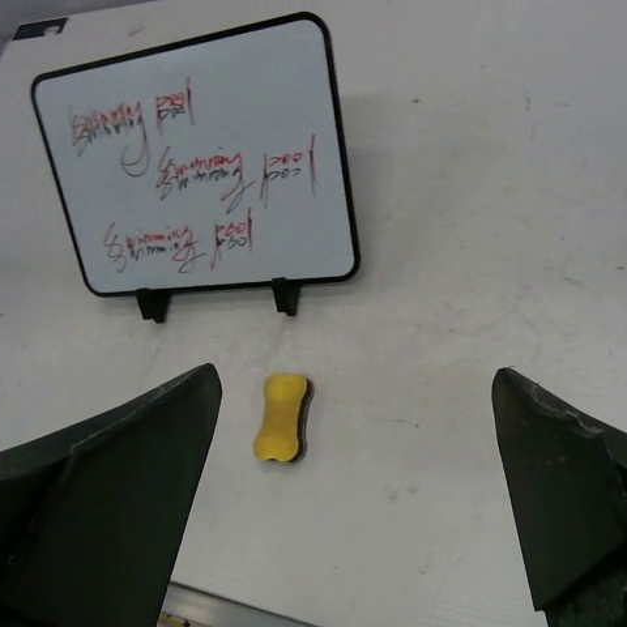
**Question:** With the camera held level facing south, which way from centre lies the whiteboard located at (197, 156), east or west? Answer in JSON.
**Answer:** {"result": "east"}

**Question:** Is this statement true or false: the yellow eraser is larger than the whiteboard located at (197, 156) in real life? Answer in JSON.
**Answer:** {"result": "false"}

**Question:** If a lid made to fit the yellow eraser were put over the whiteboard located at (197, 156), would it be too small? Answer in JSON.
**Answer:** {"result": "yes"}

